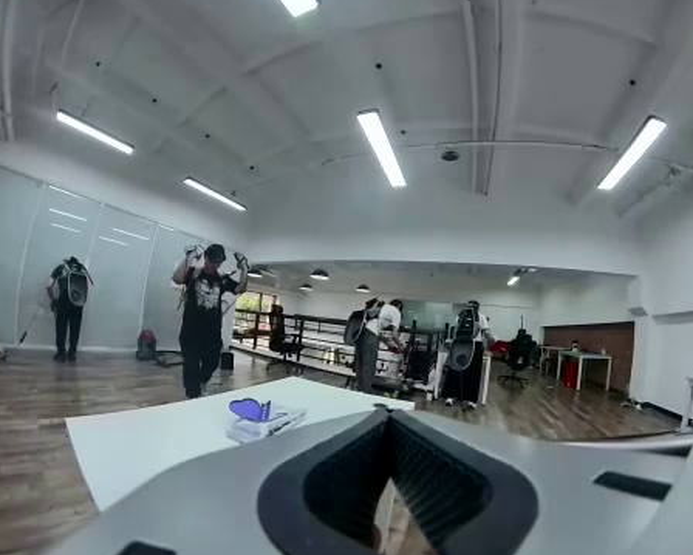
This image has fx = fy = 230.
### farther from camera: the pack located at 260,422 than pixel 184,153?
No

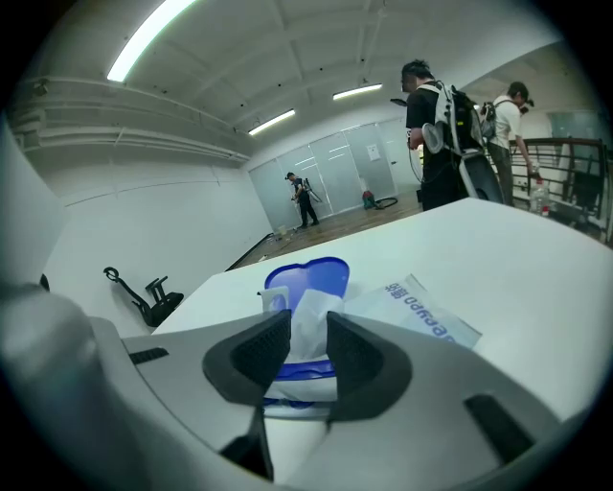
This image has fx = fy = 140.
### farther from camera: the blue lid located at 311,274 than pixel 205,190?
No

